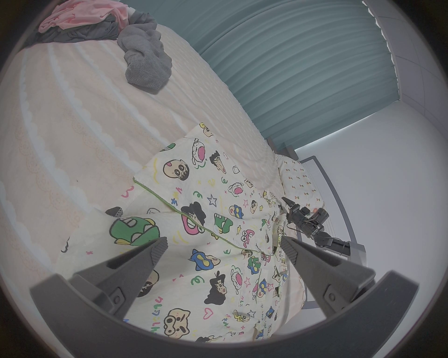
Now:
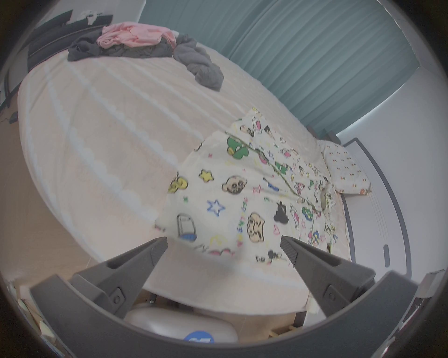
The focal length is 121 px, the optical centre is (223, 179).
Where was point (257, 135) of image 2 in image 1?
[195, 173]
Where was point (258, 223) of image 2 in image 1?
[181, 318]
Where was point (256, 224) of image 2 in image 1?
[177, 319]
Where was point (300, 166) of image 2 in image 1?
[253, 201]
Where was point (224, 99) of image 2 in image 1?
[157, 108]
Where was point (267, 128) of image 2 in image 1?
[215, 155]
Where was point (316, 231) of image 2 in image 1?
[263, 280]
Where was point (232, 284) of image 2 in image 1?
out of view
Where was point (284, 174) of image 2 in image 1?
[227, 233]
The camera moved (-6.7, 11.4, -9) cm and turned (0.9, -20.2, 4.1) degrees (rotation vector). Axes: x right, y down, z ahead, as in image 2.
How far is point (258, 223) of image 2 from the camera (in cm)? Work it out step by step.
Match in image 1: (181, 318)
Lens distortion: too large to triangulate
Estimated depth ≈ 19.6 cm
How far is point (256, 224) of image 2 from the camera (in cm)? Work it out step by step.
Match in image 1: (177, 319)
Lens distortion: too large to triangulate
Estimated depth ≈ 19.3 cm
